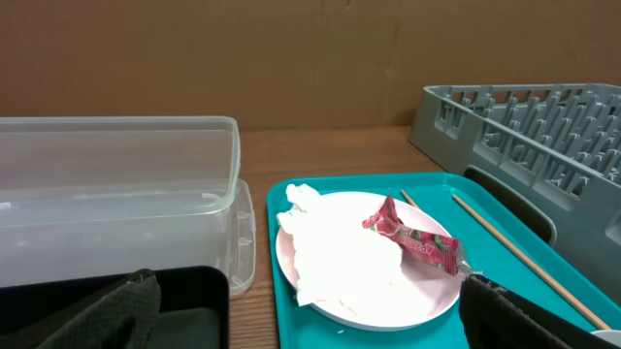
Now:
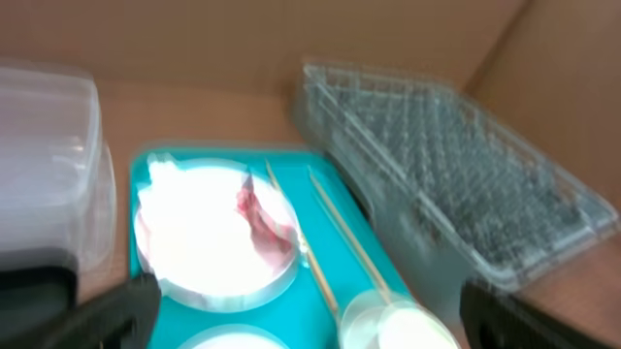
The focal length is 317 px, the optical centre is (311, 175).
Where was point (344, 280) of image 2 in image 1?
hidden
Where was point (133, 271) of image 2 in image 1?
[278, 299]
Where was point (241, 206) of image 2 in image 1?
[384, 230]
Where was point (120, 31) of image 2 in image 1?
[251, 87]
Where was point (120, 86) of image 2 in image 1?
[252, 136]
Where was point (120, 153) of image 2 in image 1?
[257, 189]
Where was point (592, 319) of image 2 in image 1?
out of view
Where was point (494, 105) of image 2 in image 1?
out of view
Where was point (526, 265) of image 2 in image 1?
out of view
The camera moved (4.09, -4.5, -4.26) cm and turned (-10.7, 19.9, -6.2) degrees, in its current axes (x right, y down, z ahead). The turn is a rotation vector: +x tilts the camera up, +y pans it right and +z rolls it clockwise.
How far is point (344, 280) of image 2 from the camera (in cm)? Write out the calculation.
Match in image 1: hidden, so can't triangulate
Depth by eye ≈ 39.1 cm
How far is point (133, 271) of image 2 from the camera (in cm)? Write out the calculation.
Match in image 1: (278, 299)
Lens distortion: small
Corrected for the turn = (278, 299) rotated by (10.7, -19.9, 6.2) degrees = (151, 233)
Disparity in y = 233 - 271 = -38 px
Pixels from centre = 233 - 175 = 58 px
Depth = (focal length × move down - pixels from centre × move ahead) / disparity = (317 × (-4.5) - 58 × (-4.26)) / (-38) = (-1426.5 - (-247.08)) / (-38) = -1179.42 / (-38) = 31.0 cm
